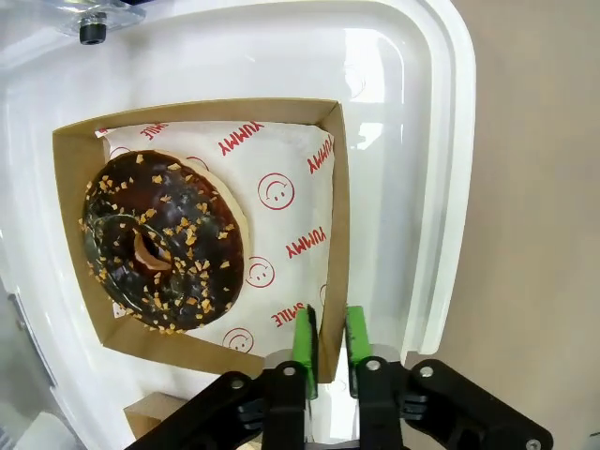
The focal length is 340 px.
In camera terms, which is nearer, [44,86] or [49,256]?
[44,86]

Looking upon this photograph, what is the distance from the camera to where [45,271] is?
20.2cm

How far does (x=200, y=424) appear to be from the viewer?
3.11 inches

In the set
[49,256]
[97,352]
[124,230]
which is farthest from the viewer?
[97,352]

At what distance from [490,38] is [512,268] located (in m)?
0.12

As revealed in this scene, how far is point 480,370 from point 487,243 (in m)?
0.09

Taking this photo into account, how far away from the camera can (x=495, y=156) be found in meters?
0.15

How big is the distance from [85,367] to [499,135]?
337 mm

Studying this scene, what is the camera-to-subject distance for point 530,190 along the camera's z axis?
0.15 m

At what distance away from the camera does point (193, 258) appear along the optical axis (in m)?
0.14

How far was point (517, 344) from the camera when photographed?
180 millimetres

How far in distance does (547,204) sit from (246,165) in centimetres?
16.1

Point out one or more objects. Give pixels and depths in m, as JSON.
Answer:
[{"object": "paper box", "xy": [338, 205], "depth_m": 0.139}, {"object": "chocolate donut", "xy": [161, 242], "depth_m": 0.135}]

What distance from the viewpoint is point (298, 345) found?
116mm

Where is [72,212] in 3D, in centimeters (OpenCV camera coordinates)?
(-11.8, -0.9, 15.1)

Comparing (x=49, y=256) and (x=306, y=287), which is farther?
(x=49, y=256)

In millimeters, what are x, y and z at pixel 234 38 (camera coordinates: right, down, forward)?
(-29, -87, 137)

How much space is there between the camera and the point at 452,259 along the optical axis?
0.14m
